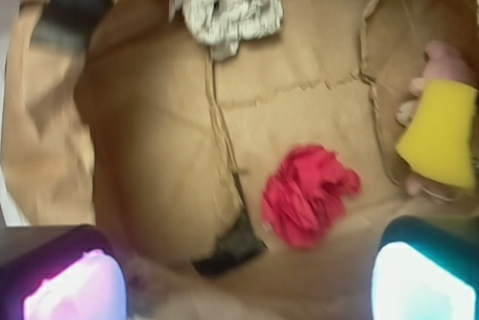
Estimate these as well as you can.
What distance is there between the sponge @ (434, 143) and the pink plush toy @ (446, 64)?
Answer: 0.079 meters
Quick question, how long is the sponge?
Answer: 0.055 meters
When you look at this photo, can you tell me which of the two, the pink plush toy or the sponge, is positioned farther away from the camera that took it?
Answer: the pink plush toy
